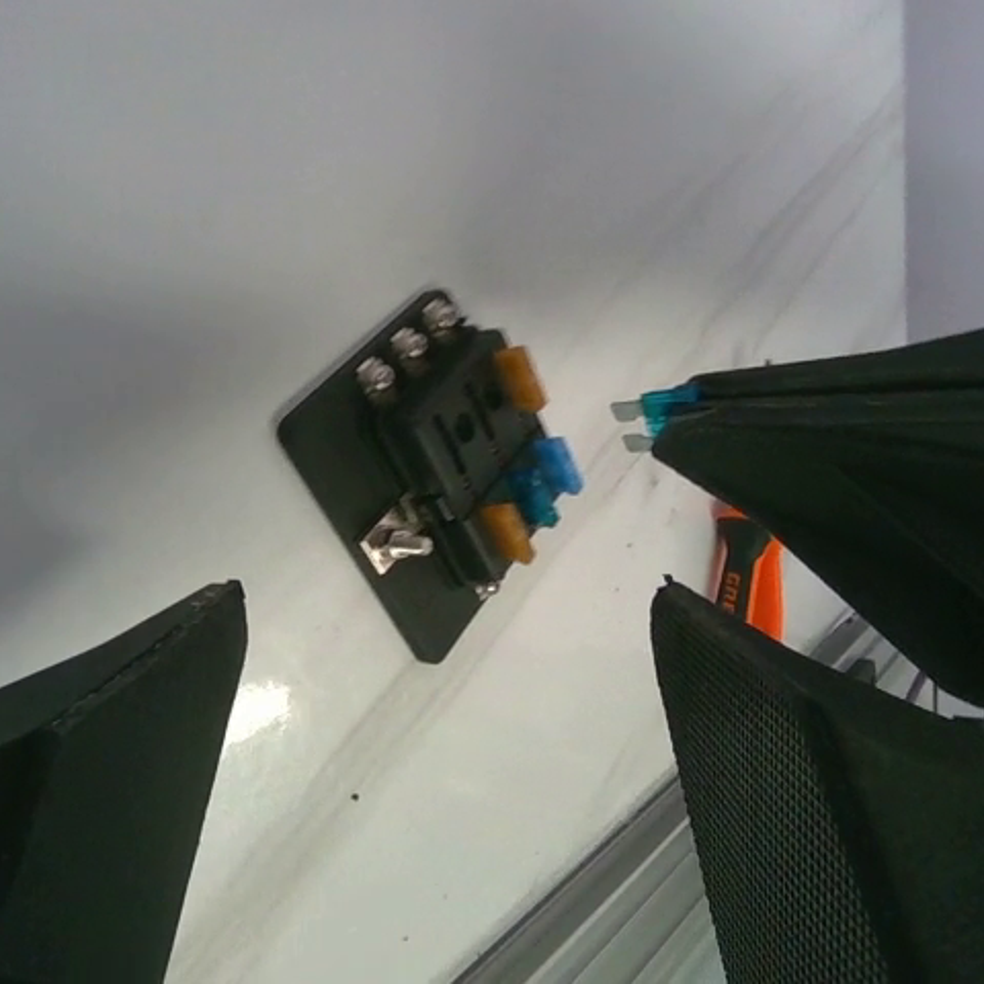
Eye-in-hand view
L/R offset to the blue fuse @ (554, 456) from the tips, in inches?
Around 1.5in right.
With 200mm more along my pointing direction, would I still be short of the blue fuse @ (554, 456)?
no
